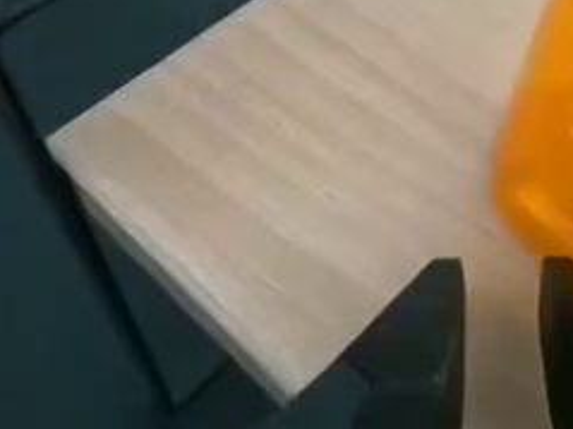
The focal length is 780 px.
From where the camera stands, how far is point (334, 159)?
121 millimetres

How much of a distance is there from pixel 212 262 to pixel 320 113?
0.030 meters

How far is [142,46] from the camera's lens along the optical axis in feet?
0.403

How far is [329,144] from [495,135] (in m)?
0.027

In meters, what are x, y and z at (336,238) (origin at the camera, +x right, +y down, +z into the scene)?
(0.008, 0.003, 0.115)

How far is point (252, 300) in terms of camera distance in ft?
0.362

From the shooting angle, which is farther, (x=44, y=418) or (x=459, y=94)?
(x=44, y=418)

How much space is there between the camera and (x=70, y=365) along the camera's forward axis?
10.13 inches

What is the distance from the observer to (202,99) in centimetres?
12.5

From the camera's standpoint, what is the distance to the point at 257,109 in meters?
0.125

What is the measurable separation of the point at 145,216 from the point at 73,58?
24mm

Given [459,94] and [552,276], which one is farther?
[459,94]

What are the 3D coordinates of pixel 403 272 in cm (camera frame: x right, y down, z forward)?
(1.7, 0.8, 11.2)

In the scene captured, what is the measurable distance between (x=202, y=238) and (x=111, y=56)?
3.0cm

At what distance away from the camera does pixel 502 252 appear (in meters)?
0.113

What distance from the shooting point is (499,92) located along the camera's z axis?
0.415 ft

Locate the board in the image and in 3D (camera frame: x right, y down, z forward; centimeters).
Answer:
(348, 152), at (1.0, -1.0, 12.1)
